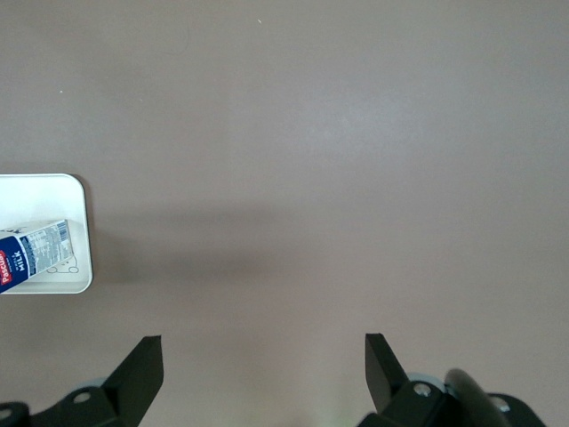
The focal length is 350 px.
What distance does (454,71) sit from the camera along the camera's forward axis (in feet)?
1.855

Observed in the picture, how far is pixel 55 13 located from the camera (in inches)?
22.36

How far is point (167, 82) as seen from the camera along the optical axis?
58.0 centimetres

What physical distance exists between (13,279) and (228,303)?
0.328 meters

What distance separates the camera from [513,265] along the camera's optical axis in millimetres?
614

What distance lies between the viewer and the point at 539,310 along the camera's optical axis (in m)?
0.626

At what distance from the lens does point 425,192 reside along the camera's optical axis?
0.598m

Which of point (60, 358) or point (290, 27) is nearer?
point (290, 27)

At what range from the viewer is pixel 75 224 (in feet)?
2.022

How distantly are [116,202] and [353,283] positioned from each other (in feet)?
1.479

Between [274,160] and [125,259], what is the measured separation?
0.328m

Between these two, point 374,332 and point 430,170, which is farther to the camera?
point 374,332

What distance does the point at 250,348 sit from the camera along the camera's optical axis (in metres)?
0.652

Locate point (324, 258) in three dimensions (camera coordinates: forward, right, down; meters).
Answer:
(0.621, 0.067, 0.078)

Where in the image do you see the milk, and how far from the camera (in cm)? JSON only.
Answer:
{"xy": [35, 252], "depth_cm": 53.0}

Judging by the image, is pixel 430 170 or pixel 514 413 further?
pixel 430 170

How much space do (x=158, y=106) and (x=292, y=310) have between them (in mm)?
433

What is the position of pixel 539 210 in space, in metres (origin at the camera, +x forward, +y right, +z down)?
(0.597, 0.443, -0.008)
